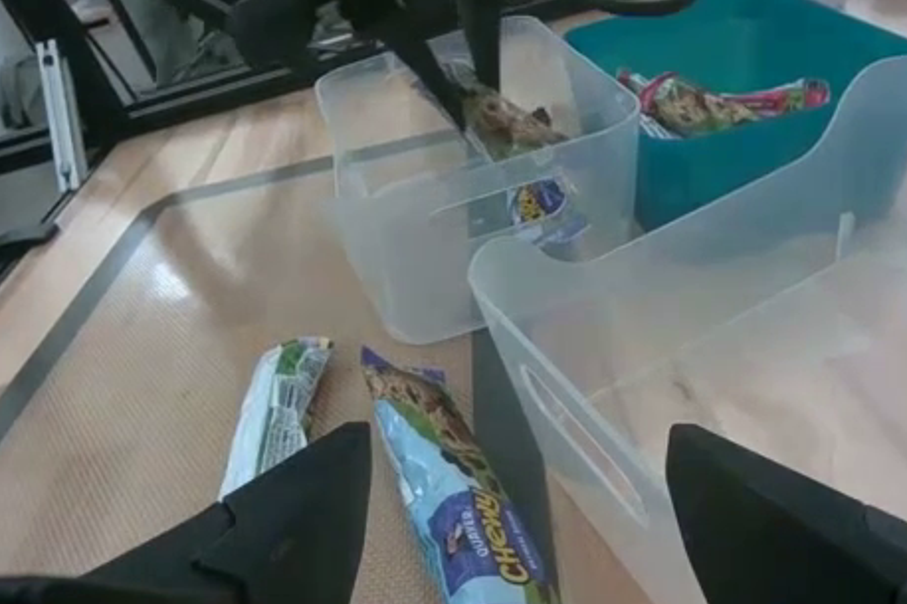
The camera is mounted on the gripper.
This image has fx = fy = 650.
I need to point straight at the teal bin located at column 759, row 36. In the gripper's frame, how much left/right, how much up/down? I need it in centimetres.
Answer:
Right by 17.3 cm / up by 8.9 cm
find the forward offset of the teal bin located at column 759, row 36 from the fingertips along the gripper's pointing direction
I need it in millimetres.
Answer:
339 mm
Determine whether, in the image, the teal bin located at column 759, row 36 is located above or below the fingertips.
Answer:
Above
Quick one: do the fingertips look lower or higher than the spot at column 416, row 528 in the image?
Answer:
Higher
